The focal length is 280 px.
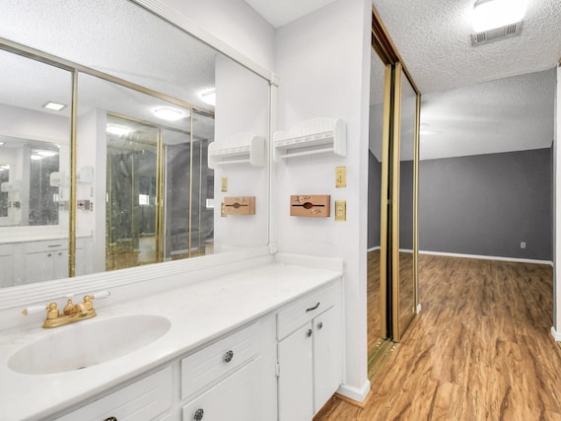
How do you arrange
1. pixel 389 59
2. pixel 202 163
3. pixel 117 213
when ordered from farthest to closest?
1. pixel 389 59
2. pixel 202 163
3. pixel 117 213

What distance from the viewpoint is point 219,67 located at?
5.64 ft

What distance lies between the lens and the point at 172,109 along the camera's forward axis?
5.02 feet

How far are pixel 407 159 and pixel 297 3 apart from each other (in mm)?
2494

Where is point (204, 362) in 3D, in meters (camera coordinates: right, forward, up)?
(-0.25, 0.94, -0.51)

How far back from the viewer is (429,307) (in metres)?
3.34

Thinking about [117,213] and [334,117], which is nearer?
[117,213]

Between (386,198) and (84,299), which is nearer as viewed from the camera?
(84,299)

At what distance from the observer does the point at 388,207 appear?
8.18 ft

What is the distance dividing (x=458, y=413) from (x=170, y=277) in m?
1.87

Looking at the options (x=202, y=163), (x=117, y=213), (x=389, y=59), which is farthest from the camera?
(x=389, y=59)

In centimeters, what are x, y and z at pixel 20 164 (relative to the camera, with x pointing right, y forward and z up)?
(-95, 105, 17)

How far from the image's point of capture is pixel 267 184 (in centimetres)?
207

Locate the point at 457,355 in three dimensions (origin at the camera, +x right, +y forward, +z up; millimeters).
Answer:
(1486, 2239, -1212)

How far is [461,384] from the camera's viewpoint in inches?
74.0

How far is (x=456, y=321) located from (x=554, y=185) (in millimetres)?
1629

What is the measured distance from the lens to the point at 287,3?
187 cm

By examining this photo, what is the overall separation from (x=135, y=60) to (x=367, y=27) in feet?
4.56

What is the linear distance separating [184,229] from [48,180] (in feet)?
2.08

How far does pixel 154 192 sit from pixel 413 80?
9.23 feet

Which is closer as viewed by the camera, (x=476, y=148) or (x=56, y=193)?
(x=56, y=193)

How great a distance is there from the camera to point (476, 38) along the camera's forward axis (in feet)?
6.89

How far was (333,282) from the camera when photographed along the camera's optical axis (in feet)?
5.50
